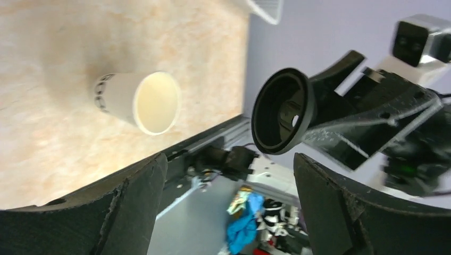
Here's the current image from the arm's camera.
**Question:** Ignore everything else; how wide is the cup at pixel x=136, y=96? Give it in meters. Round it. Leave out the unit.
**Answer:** 0.07

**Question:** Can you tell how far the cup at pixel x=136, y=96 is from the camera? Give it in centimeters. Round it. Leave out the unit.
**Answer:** 28

